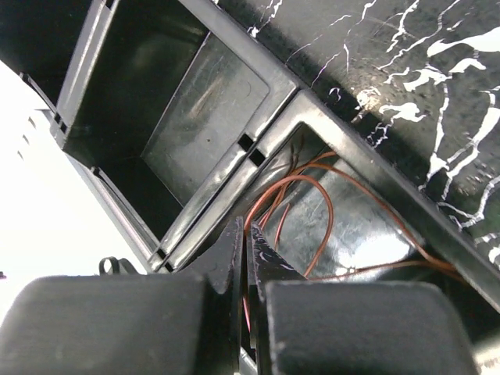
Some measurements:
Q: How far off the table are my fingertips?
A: 7.6 cm
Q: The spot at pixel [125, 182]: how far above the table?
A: 3.3 cm
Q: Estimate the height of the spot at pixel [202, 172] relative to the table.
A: 0.0 cm
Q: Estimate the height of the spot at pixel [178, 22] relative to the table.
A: 3.4 cm
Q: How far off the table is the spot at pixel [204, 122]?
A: 0.0 cm
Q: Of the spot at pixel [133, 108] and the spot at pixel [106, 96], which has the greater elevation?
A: The spot at pixel [106, 96]
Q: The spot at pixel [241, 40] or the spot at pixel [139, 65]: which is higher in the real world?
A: The spot at pixel [241, 40]
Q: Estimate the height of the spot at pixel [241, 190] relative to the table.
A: 7.7 cm
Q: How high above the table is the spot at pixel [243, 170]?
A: 7.8 cm
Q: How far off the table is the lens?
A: 19.9 cm
